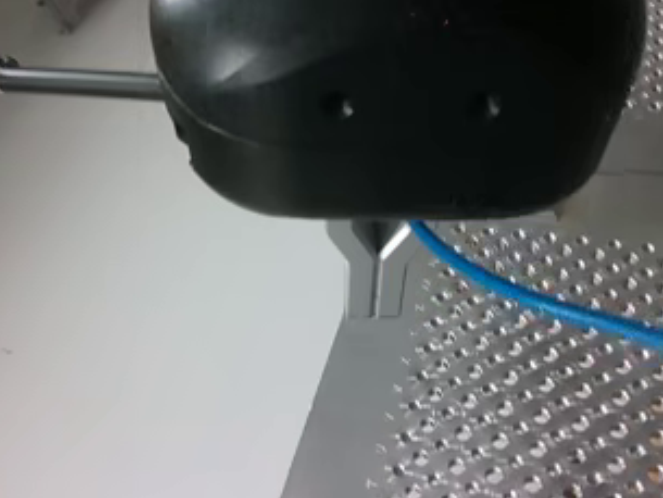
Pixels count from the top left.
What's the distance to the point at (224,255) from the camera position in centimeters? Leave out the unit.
144.1

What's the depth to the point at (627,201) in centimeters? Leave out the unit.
45.5

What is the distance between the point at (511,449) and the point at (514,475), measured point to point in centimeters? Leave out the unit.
1.4

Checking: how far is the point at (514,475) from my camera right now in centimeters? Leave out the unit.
35.5

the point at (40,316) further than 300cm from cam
no

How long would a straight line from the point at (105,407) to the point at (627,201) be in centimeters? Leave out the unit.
107.8

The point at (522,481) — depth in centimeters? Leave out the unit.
35.2

